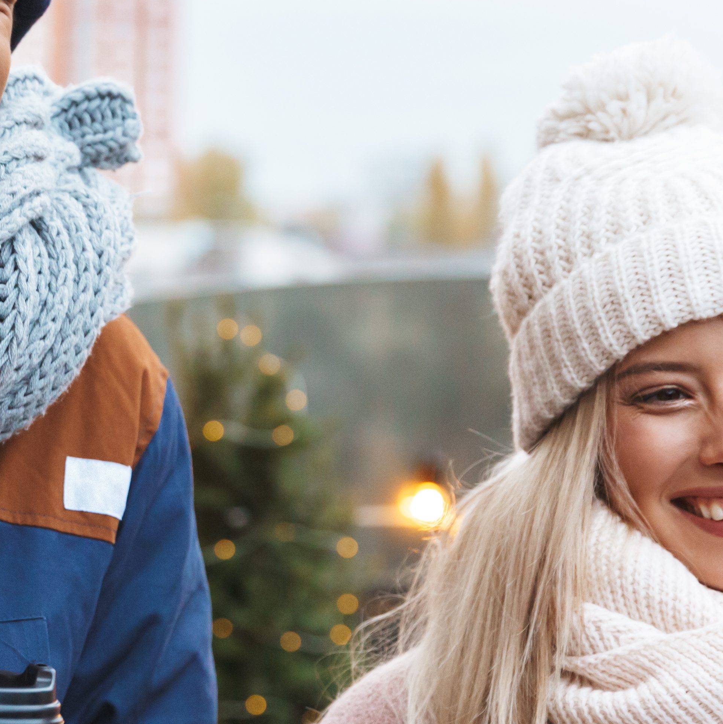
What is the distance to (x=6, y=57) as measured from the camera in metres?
1.31

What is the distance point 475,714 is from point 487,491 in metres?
0.26

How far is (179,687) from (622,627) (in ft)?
1.39

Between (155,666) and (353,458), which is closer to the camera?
(155,666)

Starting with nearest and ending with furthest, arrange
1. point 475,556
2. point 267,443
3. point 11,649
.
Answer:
1. point 11,649
2. point 475,556
3. point 267,443

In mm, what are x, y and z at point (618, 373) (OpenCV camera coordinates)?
(253, 11, 1447)

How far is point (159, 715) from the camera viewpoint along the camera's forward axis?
1374 millimetres

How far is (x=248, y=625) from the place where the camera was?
3.25 m

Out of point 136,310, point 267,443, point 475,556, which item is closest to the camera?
point 475,556

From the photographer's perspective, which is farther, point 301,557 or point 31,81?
point 301,557

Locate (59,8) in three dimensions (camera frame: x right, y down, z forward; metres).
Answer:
(-1.10, -1.28, 5.22)

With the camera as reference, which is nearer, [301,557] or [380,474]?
[301,557]

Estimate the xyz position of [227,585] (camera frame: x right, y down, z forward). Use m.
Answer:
(-0.30, 0.51, 3.31)

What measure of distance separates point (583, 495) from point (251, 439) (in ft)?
6.26

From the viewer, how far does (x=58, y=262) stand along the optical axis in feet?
4.18

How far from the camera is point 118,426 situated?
1.37 metres

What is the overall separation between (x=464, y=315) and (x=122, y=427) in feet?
16.9

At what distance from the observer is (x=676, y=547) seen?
144 cm

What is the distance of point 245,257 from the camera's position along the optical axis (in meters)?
6.22

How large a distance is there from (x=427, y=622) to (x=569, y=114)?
0.58 metres

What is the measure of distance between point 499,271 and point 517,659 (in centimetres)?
40

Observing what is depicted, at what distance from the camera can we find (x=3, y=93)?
137 centimetres

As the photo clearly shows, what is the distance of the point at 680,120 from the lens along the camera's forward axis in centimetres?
153
